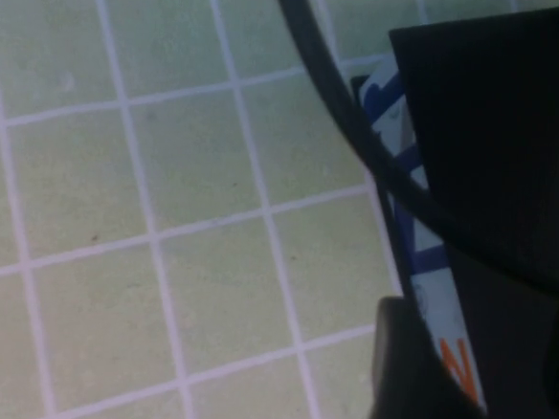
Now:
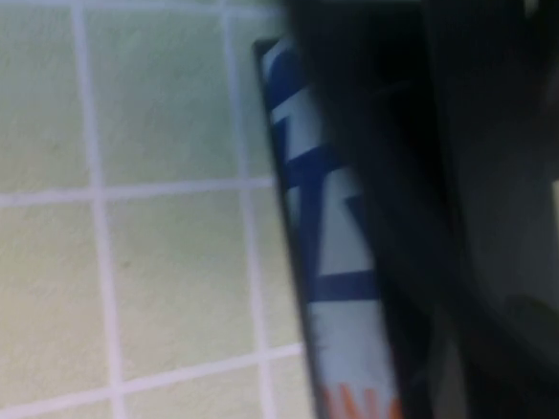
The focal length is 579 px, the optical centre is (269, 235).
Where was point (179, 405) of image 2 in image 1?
[345, 357]
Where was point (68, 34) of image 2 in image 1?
[233, 102]
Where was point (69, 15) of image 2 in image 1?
[231, 88]
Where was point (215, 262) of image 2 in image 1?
[357, 249]
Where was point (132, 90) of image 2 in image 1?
[280, 132]
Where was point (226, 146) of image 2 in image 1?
[354, 160]
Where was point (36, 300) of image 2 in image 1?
[238, 289]
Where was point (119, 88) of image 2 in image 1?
[271, 132]
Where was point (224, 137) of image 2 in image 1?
[351, 153]
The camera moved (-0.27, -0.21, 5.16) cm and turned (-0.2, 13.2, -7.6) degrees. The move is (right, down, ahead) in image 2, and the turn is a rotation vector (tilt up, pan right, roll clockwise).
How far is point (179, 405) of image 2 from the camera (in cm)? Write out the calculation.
In image 1: (345, 357)
Lens distortion: small
With the camera's turn undone = (345, 357) rotated by (0.2, -13.2, 7.6) degrees = (195, 355)
Disparity in y = 355 - 405 = -50 px
Pixels from centre = 355 - 235 = 120 px
Depth = (focal length * move down - pixels from centre * move ahead) / disparity = (579 * (-0.21) - 120 * 5.16) / (-50) = (-121.59 - 619.2) / (-50) = -740.79 / (-50) = 14.8 cm
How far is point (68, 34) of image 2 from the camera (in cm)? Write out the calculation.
In image 1: (233, 102)
Lens distortion: small
With the camera's turn undone = (233, 102) rotated by (0.2, -13.2, 7.6) degrees = (114, 82)
Disparity in y = 82 - 34 = 48 px
Pixels from centre = 82 - 235 = -153 px
Depth = (focal length * move down - pixels from centre * move ahead) / disparity = (579 * (-0.21) - (-153) * 5.16) / 48 = (-121.59 - (-789.48)) / 48 = 667.89 / 48 = 13.9 cm
